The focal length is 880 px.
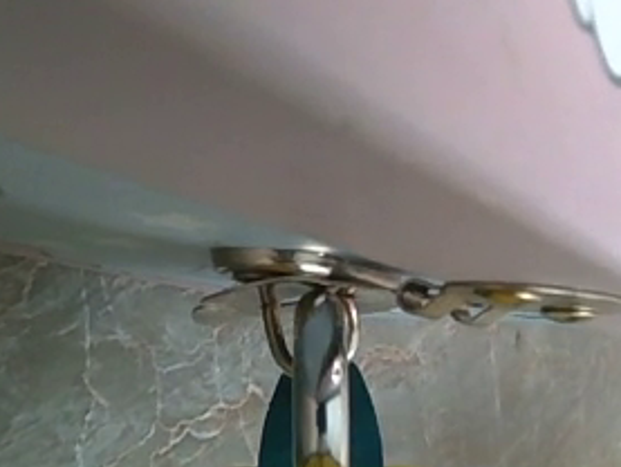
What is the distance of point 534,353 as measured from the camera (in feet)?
0.877

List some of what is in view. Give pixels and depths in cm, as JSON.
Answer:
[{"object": "clasp", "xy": [377, 286], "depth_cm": 8.3}, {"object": "padlock", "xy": [321, 465], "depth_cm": 7.6}]

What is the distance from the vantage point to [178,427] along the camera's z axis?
0.430 ft

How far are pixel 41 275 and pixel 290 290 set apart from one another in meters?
0.040

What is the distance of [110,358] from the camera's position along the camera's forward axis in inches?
4.72

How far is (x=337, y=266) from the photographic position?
80mm

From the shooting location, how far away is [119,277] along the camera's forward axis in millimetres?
121

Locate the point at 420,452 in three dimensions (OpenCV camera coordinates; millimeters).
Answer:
(25, 49, 201)

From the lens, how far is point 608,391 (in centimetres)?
34.2

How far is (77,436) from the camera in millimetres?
115

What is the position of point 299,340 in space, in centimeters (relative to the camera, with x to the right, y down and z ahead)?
(-0.1, 0.9, 7.9)

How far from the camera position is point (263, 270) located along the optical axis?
3.24 inches
